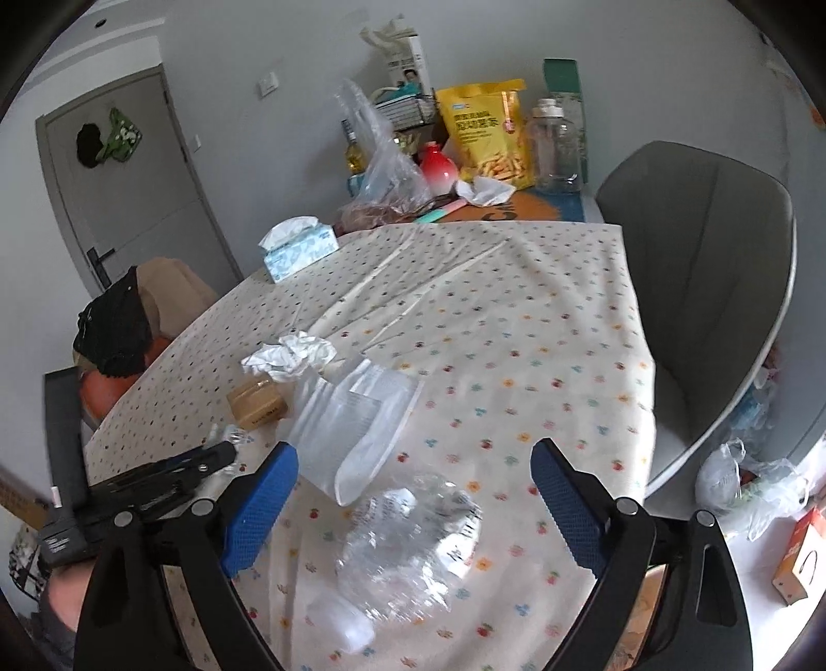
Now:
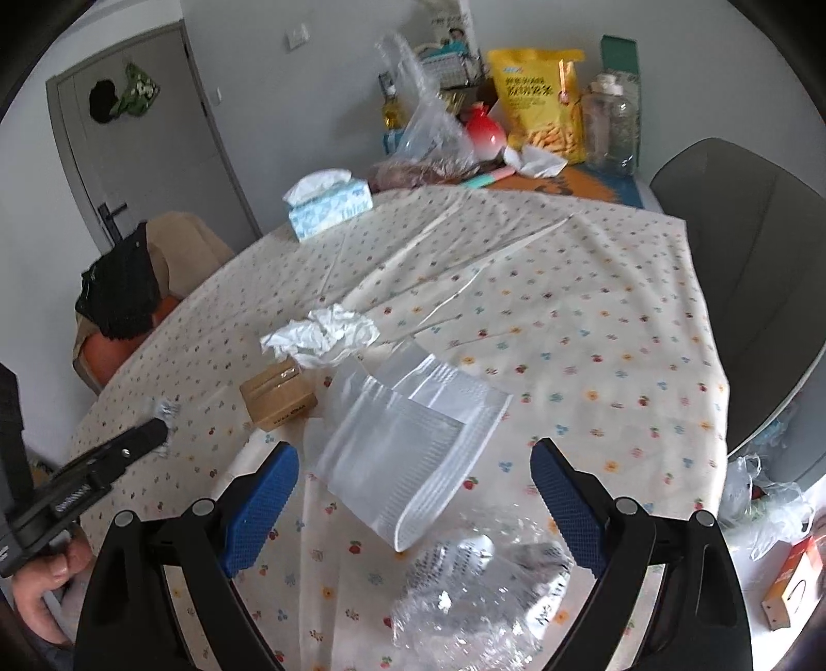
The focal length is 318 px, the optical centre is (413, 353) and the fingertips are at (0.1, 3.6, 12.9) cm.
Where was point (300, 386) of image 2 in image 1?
[272, 393]
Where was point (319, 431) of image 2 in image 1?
[287, 426]
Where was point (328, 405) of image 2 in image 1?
[292, 405]
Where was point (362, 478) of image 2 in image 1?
[314, 454]
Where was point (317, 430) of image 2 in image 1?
[286, 426]
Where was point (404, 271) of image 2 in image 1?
[360, 302]
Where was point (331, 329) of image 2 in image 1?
[297, 350]
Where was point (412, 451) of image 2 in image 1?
[348, 426]
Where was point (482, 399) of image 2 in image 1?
[400, 386]
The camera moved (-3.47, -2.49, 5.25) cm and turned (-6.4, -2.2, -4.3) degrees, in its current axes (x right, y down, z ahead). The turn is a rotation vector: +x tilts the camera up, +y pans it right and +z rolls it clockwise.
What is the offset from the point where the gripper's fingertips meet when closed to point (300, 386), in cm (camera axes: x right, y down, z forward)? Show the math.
Match in image 1: (272, 393)
Lens distortion: small
With the camera's turn undone = (272, 393) rotated by (6.4, 2.2, 4.3) degrees = (286, 347)
Shift in y = 347 - 386 = -39 px
Pixels from centre = 347 - 353 = -6 px
Depth = (focal length * move down - pixels from centre * move ahead) / shift = (318 * (-2.49) - (-6) * 5.25) / (-39) = (-791.82 - (-31.5)) / (-39) = -760.32 / (-39) = 19.5 cm
Right of the camera ≈ -7.3 cm
Down from the camera ≈ 2.1 cm
Offset = (right, down, depth) - fingertips = (-7.3, 2.1, 19.5) - (0.1, 3.6, 12.9) = (-7.4, -1.5, 6.6) cm
Between the fingers? no
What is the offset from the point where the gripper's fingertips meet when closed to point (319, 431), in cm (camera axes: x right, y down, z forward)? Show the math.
Match in image 1: (287, 426)
Lens distortion: small
With the camera's turn undone = (287, 426) rotated by (6.4, 2.2, 4.3) degrees = (299, 380)
Shift in y = 380 - 431 = -51 px
Pixels from centre = 380 - 353 = 27 px
Depth = (focal length * move down - pixels from centre * move ahead) / shift = (318 * (-2.49) - 27 * 5.25) / (-51) = (-791.82 - 141.75) / (-51) = -933.57 / (-51) = 18.3 cm
Right of the camera ≈ -5.7 cm
Down from the camera ≈ 4.7 cm
Offset = (right, down, depth) - fingertips = (-5.7, 4.7, 18.3) - (0.1, 3.6, 12.9) = (-5.8, 1.1, 5.4) cm
Between the fingers? no
